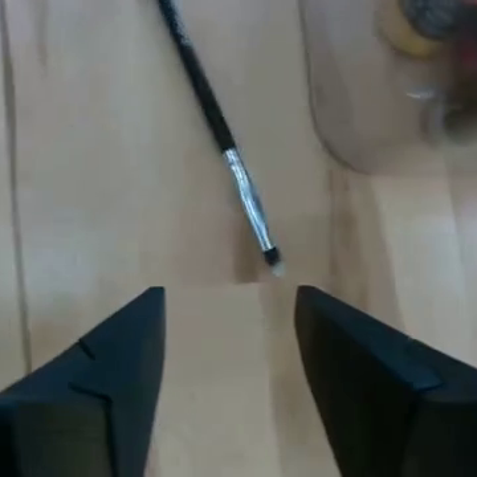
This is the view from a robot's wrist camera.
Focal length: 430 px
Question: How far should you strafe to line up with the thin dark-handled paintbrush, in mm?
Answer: left by 8 millimetres

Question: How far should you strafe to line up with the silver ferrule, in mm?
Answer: right by 10 millimetres

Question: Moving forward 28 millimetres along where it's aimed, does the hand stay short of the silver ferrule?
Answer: yep

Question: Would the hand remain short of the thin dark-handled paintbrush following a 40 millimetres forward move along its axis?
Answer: yep

